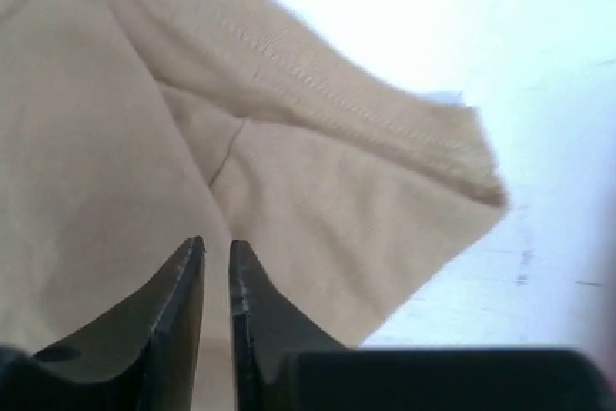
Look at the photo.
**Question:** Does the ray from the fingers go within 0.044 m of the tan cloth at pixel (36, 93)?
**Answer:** No

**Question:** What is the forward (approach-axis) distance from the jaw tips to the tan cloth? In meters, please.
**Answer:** The tan cloth is 0.058 m ahead.

